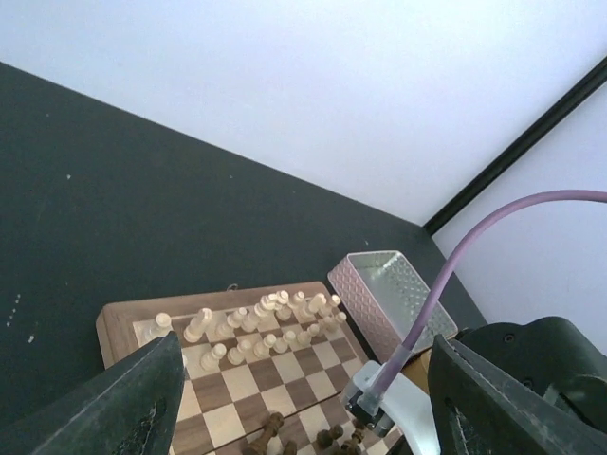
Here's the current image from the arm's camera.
[INFO] the surface at (x=468, y=96) depth (from camera): 77.4 centimetres
[INFO] the surface at (x=45, y=75) behind the surface at (x=507, y=345) (depth): 36.8 centimetres
[INFO] depth reading for the surface at (x=347, y=438): 36.7 centimetres
[INFO] depth reading for the surface at (x=29, y=142): 42.5 centimetres
[INFO] the surface at (x=454, y=421) distance from viewpoint: 8.2 centimetres
